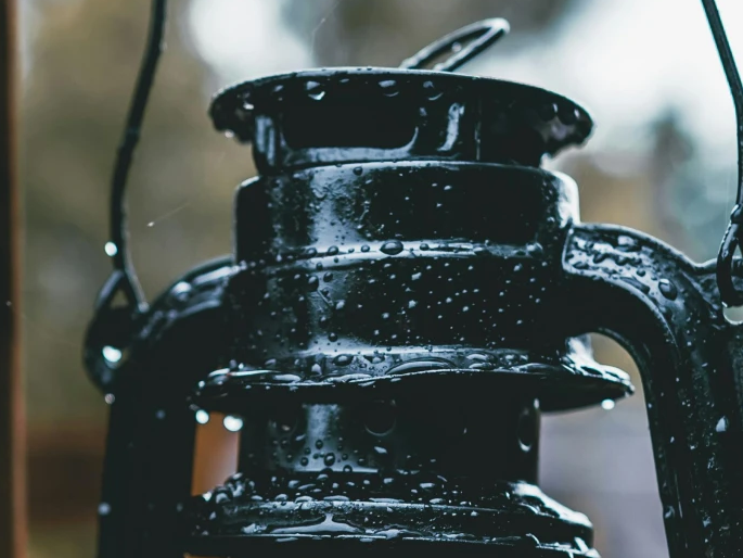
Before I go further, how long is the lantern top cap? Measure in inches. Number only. 2.6
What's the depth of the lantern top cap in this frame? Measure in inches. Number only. 14.1
